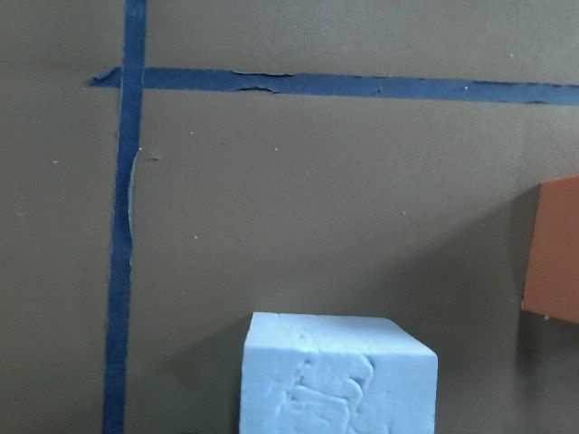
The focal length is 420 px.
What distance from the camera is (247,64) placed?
0.191 m

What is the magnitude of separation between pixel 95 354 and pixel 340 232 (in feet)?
0.392

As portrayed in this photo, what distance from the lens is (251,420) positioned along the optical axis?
12.6 centimetres

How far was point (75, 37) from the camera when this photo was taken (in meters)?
0.188

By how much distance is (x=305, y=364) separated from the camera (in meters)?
0.128

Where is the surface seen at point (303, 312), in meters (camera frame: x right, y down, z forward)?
(0.006, 0.043, 0.186)

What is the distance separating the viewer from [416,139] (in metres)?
0.192

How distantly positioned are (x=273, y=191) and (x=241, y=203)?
0.016 meters

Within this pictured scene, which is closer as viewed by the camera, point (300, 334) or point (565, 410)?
point (300, 334)

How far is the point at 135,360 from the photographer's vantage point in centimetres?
18.2

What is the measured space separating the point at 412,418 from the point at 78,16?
211 millimetres

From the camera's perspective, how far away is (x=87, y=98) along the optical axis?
0.612ft

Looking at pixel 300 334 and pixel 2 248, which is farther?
pixel 2 248

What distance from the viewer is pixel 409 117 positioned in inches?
7.59

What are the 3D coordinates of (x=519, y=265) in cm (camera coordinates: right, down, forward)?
(10.4, 2.3, 19.0)

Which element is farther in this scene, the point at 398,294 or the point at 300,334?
the point at 398,294

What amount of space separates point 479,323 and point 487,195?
58 millimetres

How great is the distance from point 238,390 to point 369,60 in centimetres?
16.0

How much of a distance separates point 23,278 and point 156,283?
5.8 cm

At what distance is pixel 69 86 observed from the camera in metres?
0.187

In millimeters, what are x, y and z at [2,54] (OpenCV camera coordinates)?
(-129, -72, 186)
